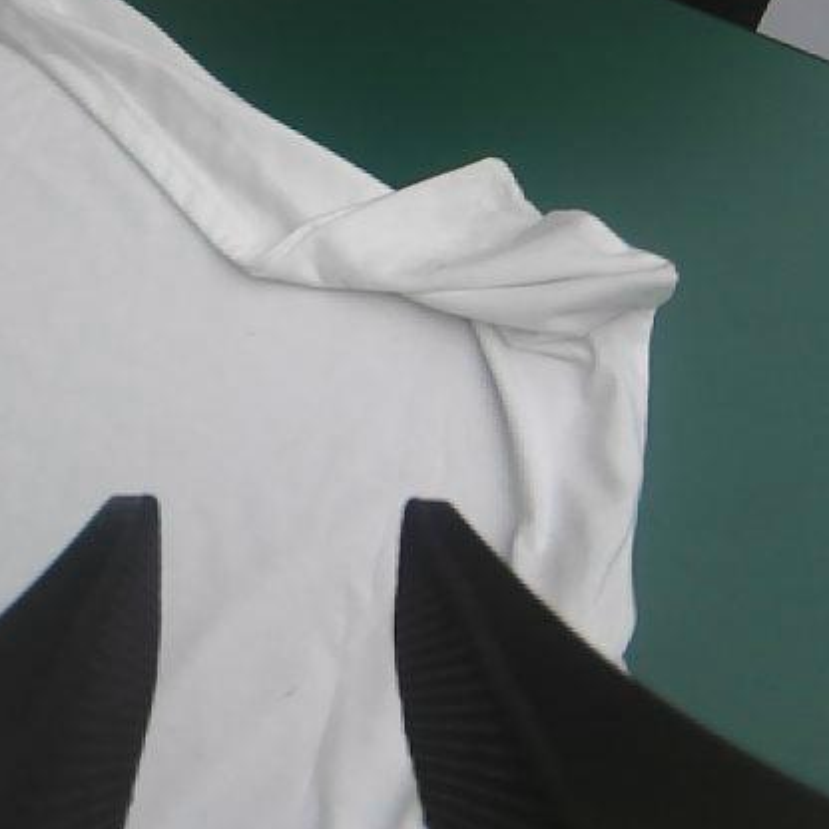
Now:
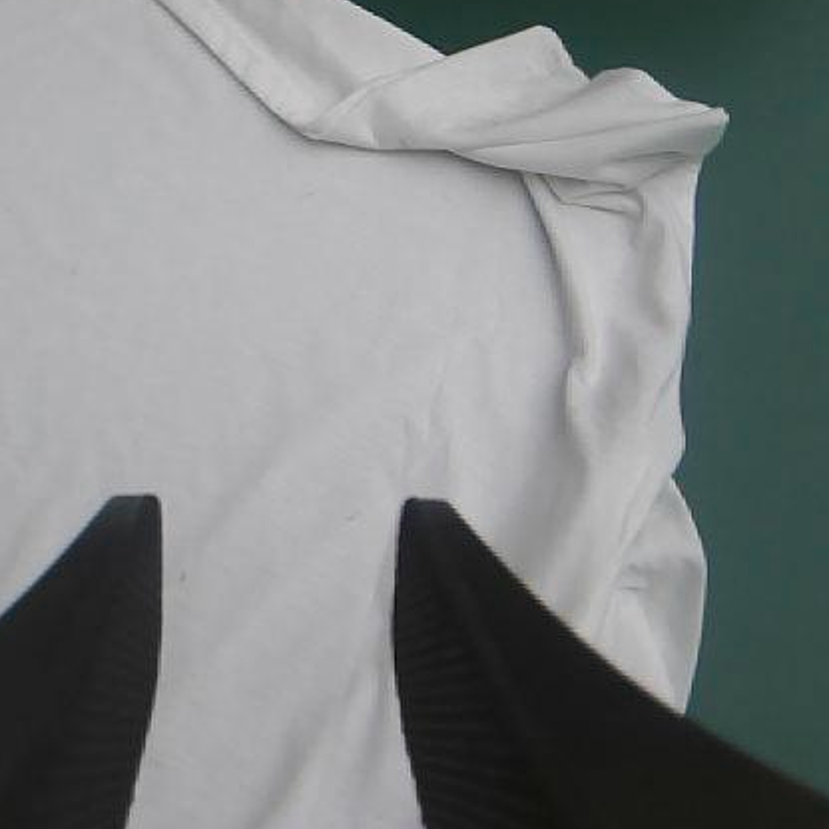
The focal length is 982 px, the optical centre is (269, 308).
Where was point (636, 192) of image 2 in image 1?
[588, 339]
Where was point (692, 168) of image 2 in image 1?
[646, 314]
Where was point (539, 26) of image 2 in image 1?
[489, 158]
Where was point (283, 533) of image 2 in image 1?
[214, 714]
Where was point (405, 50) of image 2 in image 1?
[351, 183]
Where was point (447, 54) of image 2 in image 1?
[394, 189]
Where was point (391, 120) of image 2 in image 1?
[336, 260]
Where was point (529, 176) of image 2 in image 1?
[478, 323]
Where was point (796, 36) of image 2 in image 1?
[753, 170]
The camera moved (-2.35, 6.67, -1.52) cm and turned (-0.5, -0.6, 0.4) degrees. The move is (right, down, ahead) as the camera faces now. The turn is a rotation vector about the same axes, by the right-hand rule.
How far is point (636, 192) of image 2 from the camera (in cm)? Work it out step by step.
Match in image 1: (588, 339)
Lens distortion: small
Without the rotation = (588, 339) rotated by (0.5, 0.6, -0.4) degrees = (600, 328)
Parallax in y = 328 − 192 = 136 px
Pixels from centre = 328 − 308 = 20 px
Depth = (focal length × move down − pixels from centre × move ahead) ÷ parallax = (982 × 6.67 − 20 × (-1.52)) ÷ 136 = (6549.94 − (-30.4)) ÷ 136 = 6580.34 ÷ 136 = 48.4 cm
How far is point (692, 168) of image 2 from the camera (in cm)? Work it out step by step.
Match in image 1: (646, 314)
Lens distortion: small
Without the rotation = (646, 314) rotated by (0.5, 0.6, -0.4) degrees = (658, 303)
Parallax in y = 303 − 168 = 135 px
Pixels from centre = 303 − 308 = -5 px
Depth = (focal length × move down − pixels from centre × move ahead) ÷ parallax = (982 × 6.67 − (-5) × (-1.52)) ÷ 135 = (6549.94 − 7.6) ÷ 135 = 6542.34 ÷ 135 = 48.5 cm
